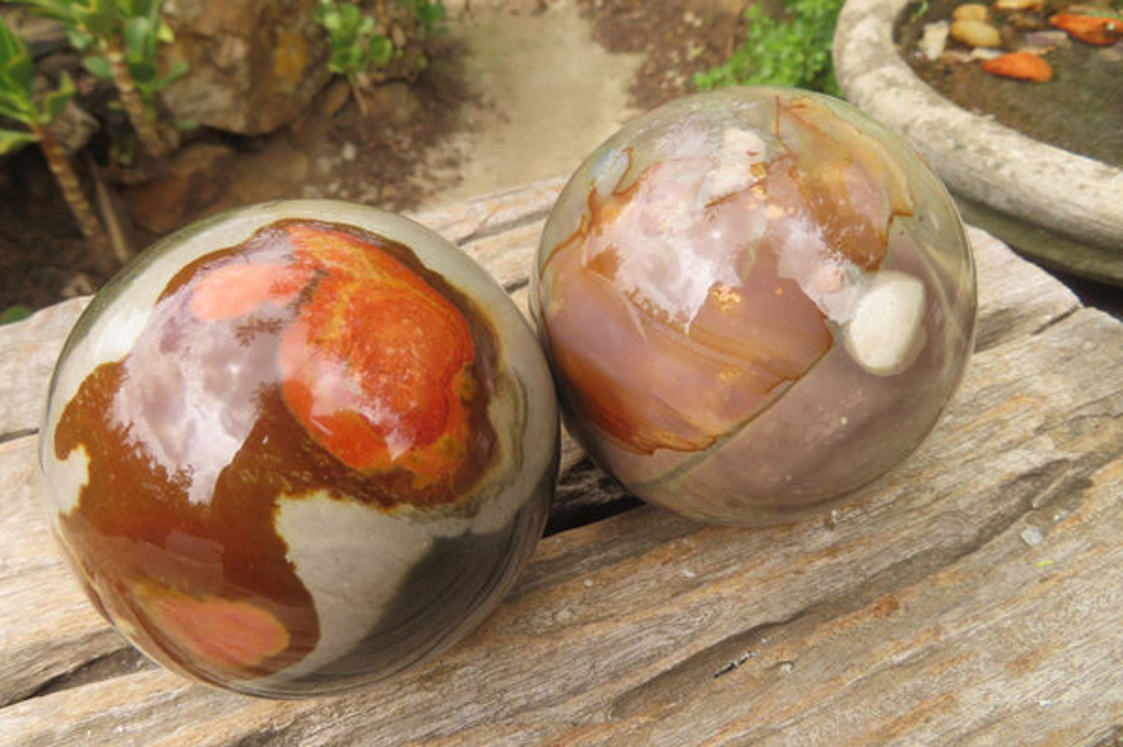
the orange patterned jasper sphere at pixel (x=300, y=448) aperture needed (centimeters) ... 11.6
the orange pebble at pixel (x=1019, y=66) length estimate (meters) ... 0.034
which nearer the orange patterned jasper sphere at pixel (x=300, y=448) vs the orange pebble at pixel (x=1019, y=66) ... orange patterned jasper sphere
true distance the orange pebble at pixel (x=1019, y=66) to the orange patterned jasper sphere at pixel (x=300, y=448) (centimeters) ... 49.4
